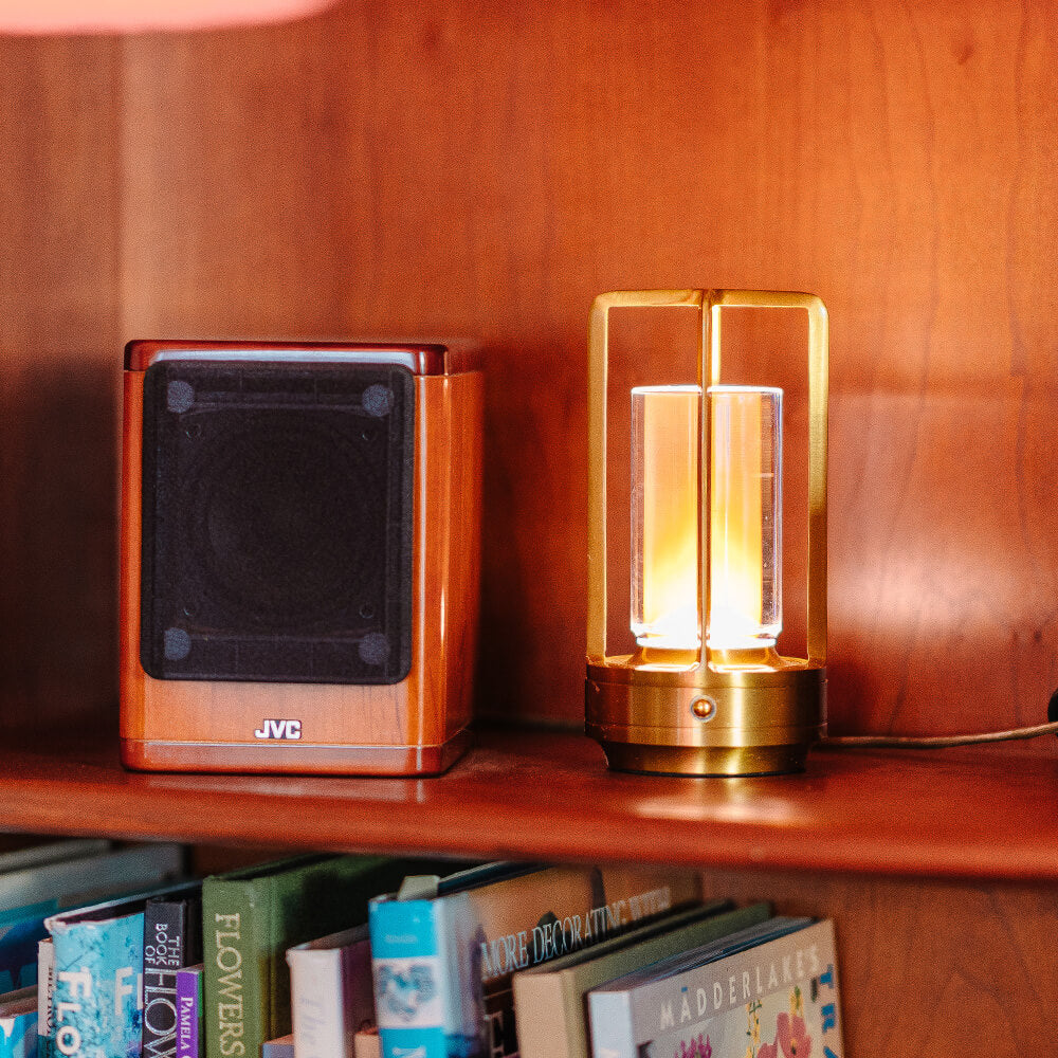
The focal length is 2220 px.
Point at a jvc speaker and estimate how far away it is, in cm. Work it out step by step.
Pixel: (298, 557)
Endpoints: (289, 769), (311, 344)
Size in pixels = √((311 - 289)² + (769 - 344)²) = 426 px
Real size ≈ 17.8 cm
Distance = focal length × real size / size in pixels = 2220 × 17.8 / 426 = 92.8 cm
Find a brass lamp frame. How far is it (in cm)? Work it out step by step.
Pixel: (699, 688)
Endpoints: (704, 290), (704, 772)
Size in pixels = 772 - 290 = 482 px
Real size ≈ 19.9 cm
Distance = focal length × real size / size in pixels = 2220 × 19.9 / 482 = 91.7 cm
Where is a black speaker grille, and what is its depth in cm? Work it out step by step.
Pixel: (276, 522)
Endpoints: (273, 363), (279, 680)
Size in pixels = √((279 - 273)² + (680 - 363)²) = 317 px
Real size ≈ 13.2 cm
Distance = focal length × real size / size in pixels = 2220 × 13.2 / 317 = 92.4 cm
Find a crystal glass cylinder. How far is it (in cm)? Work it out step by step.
Pixel: (727, 513)
Endpoints: (710, 388), (710, 649)
Size in pixels = 649 - 388 = 261 px
Real size ≈ 11.0 cm
Distance = focal length × real size / size in pixels = 2220 × 11.0 / 261 = 93.6 cm
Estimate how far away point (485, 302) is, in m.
1.09
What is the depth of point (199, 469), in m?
0.93
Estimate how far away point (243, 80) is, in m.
1.12
